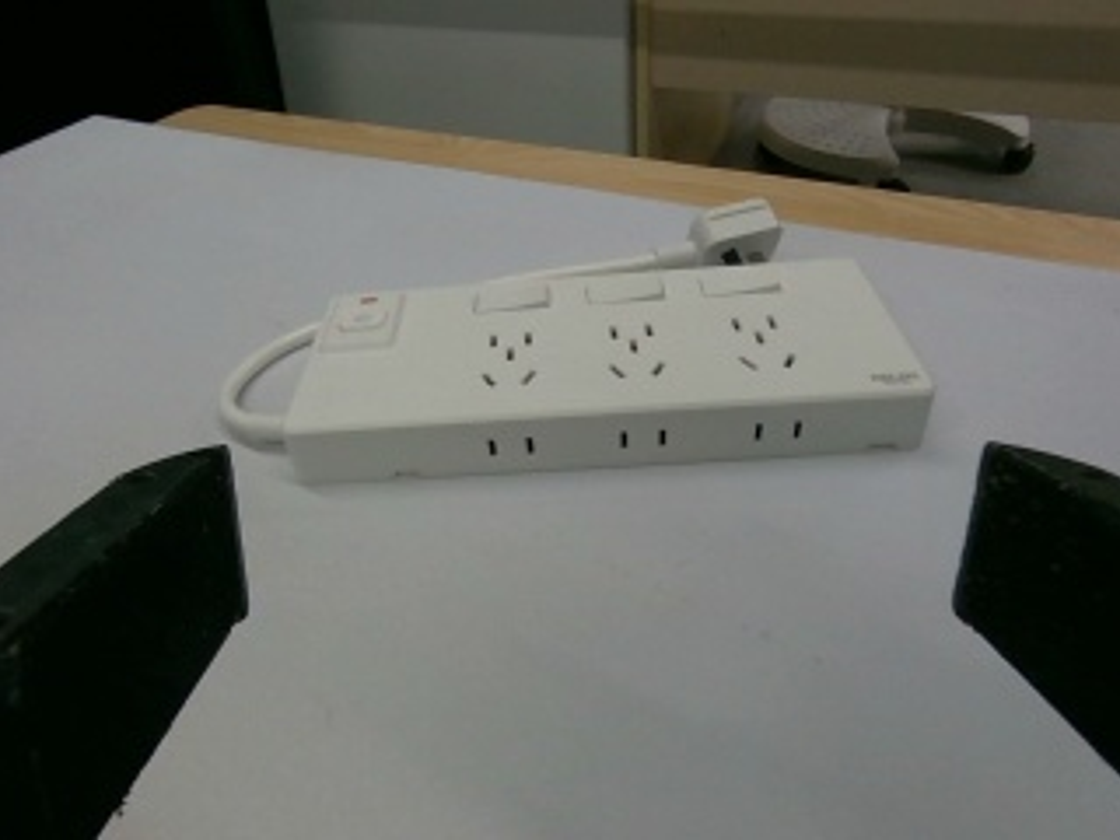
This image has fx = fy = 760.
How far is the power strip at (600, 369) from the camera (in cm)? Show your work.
Physical size ≈ 20.9 cm
Opposite edges: (299, 387), (911, 352)
Apparent size = √((911 − 299)² + (387 − 352)²) = 613 px
Distance = focal length × physical size / apparent size = 760 × 20.9 / 613 = 25.9 cm
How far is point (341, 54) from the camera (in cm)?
169.0
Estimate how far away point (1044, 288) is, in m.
0.32
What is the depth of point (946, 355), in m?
0.29
